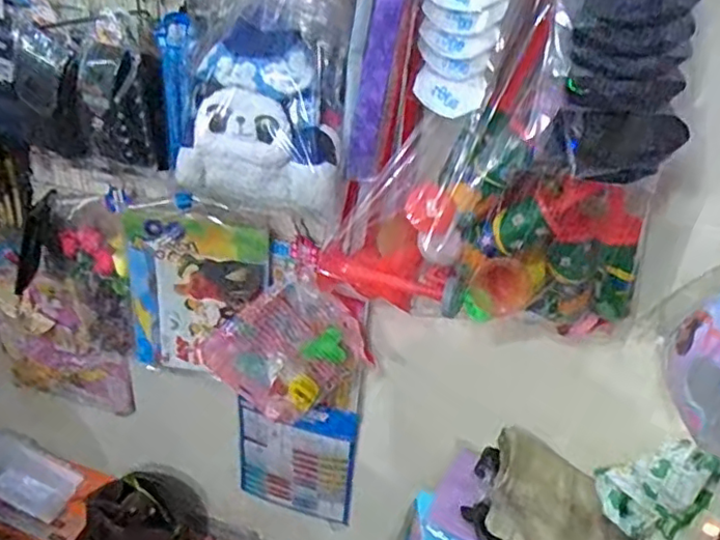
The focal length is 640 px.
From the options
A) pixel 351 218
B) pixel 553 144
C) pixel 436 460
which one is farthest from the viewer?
pixel 436 460

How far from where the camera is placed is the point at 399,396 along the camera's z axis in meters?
1.124

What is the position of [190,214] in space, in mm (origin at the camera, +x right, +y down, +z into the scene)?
(-264, -87, 999)

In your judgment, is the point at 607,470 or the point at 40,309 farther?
the point at 40,309

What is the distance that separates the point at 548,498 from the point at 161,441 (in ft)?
3.516

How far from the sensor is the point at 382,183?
823mm

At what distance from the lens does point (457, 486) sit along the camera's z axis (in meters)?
1.050

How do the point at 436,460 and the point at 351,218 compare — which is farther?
the point at 436,460

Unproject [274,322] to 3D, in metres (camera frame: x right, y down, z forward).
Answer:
(-0.142, 0.088, 1.061)

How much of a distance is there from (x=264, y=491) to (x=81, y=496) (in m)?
0.474

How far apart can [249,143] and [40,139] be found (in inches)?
16.42

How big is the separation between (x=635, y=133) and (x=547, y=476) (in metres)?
0.621

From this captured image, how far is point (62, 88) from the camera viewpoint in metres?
0.886

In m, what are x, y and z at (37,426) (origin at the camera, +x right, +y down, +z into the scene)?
(-0.779, 0.379, 1.536)

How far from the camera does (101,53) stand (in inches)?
33.82

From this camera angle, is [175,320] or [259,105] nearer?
[259,105]

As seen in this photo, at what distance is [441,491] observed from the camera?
1.042 meters

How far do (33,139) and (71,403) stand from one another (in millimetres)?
740

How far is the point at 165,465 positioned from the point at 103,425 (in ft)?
0.755

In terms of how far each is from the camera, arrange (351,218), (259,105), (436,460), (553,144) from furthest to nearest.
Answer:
(436,460)
(351,218)
(259,105)
(553,144)

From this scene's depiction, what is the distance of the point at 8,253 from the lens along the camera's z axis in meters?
1.180

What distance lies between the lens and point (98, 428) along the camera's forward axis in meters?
1.557

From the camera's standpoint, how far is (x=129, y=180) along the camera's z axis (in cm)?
102.6
